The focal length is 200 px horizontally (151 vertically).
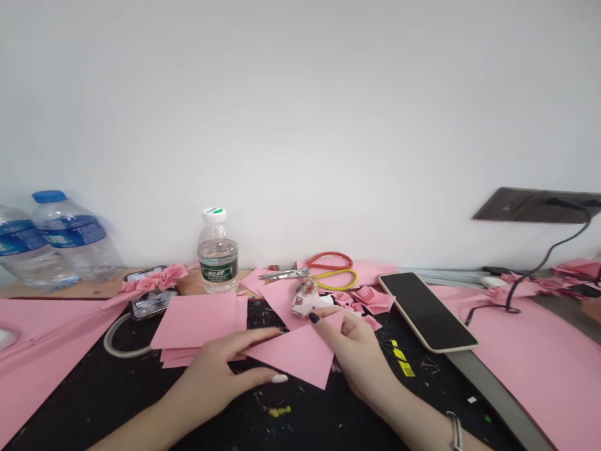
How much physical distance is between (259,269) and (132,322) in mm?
239

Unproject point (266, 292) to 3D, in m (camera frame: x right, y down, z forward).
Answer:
(-0.068, 0.174, 0.380)

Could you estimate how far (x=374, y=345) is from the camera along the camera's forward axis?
0.234 meters

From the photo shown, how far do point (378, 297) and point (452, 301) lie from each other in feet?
0.463

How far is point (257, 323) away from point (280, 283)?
0.104 m

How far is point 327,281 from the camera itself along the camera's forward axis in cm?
41.8

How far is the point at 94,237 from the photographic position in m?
0.303

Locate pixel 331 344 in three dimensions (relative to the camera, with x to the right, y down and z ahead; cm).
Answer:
(3.4, 18.4, 23.3)

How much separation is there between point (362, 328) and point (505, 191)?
1.346 feet

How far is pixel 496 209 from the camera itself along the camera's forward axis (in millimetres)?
415

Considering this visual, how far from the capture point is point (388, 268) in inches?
17.46

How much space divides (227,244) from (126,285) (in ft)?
0.637

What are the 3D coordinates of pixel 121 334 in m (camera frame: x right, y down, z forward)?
(-0.266, 0.214, 0.269)

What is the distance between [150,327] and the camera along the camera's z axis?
0.280 m

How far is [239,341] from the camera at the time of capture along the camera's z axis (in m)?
0.218

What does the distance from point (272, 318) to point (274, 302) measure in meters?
0.035

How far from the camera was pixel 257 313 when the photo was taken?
336 millimetres

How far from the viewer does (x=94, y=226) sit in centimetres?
30.1
